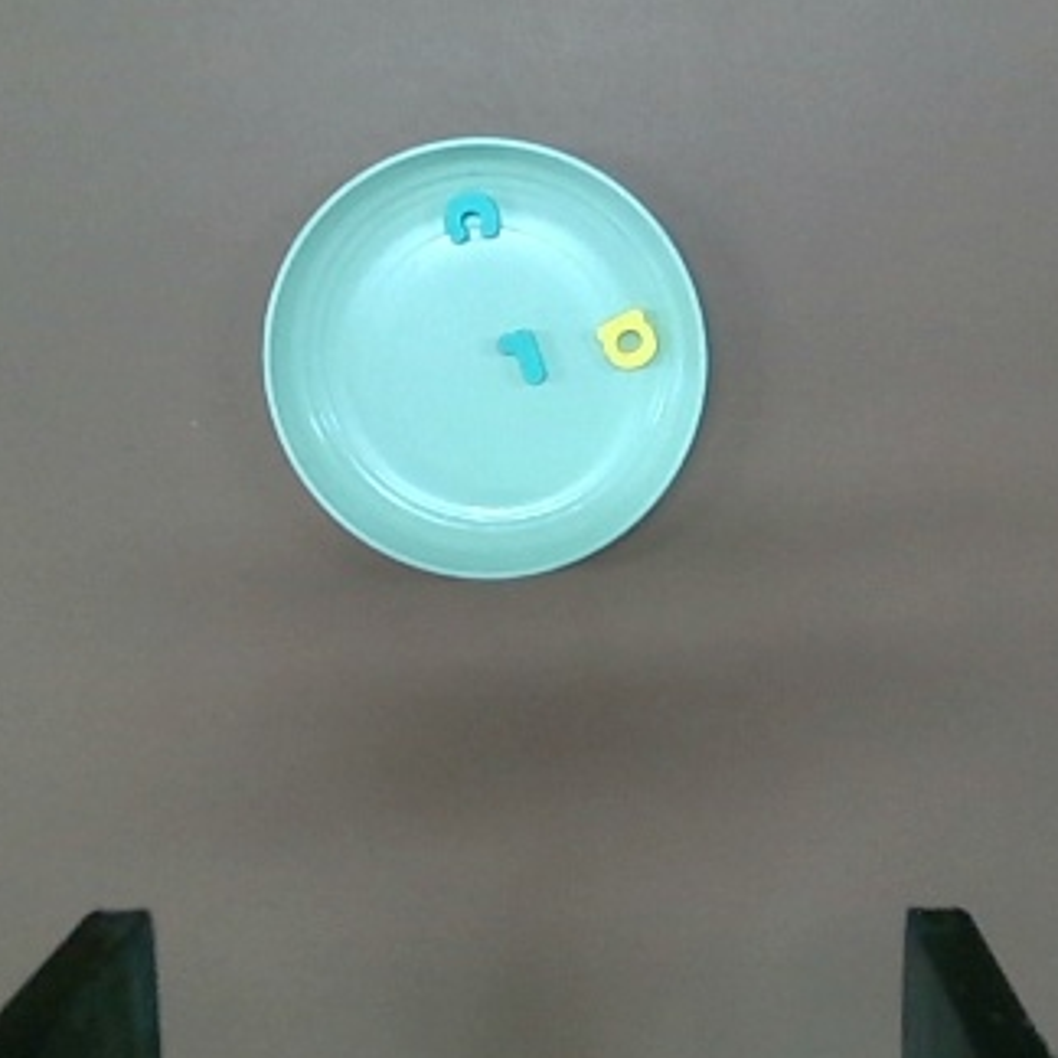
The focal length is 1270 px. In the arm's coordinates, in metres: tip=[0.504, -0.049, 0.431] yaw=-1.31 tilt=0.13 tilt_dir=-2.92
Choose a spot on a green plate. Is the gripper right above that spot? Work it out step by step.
Green plate: at (484, 331)
Spot straight below the gripper: (596, 394)
Gap right in the image ≈ -0.050 m
Gap up in the image ≈ 0.030 m
Image right, in the arm's axes = (cos(yaw), sin(yaw)) = (cos(-1.31), sin(-1.31)) = (0.258, -0.966)
Image up, in the arm's axes = (-sin(yaw), cos(yaw)) = (0.966, 0.258)
Move = gap right × image right + gap up × image up = -0.050 × (0.258, -0.966) + 0.030 × (0.966, 0.258) = (0.016, 0.056) m
Goal = tip + move = (0.504, -0.049) + (0.016, 0.056) = (0.520, 0.007) m
Distance to move = √(0.016² + 0.056²) = 0.058 m
Lined up (within 0.02 m)? 0.058 ≥ 0.02, so no
